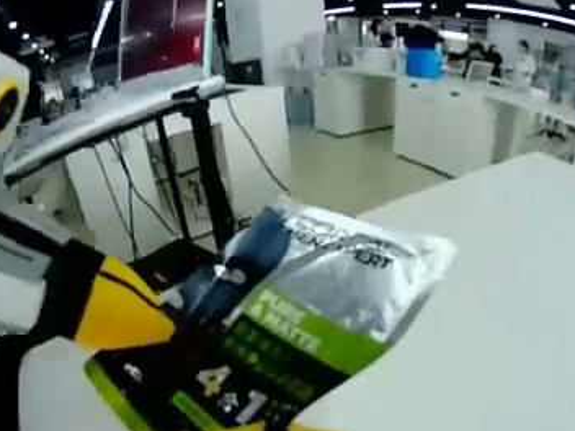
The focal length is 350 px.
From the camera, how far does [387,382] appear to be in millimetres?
222

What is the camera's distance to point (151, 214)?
1686 mm

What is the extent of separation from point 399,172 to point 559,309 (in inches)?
99.53

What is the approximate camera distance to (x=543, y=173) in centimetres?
61.5

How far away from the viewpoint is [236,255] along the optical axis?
0.185m

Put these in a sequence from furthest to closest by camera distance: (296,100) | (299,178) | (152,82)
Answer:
(296,100) → (299,178) → (152,82)

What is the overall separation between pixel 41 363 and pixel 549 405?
45.2 centimetres

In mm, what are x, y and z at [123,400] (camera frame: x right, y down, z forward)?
(-72, 79, 121)

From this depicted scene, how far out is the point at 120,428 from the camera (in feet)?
0.626

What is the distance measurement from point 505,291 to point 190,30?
470mm

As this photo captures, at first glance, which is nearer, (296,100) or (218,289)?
(218,289)

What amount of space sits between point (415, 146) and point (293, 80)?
192.7 centimetres

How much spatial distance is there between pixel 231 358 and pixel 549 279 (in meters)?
0.368

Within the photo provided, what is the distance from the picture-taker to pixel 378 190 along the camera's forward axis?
2.381 metres

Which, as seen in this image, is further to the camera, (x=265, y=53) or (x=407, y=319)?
(x=265, y=53)

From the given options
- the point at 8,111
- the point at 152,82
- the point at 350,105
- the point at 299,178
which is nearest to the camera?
the point at 8,111

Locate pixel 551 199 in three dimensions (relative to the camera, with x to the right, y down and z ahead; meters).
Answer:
(0.484, -0.053, 0.493)

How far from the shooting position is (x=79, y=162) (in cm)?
139.7

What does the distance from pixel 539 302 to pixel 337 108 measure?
335.9cm

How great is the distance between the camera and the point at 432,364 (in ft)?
0.760

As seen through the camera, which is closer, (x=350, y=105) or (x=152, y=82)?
(x=152, y=82)

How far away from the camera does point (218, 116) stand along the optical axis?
5.749 feet

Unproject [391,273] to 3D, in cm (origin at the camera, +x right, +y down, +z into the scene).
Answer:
(4.8, 2.6, 15.2)
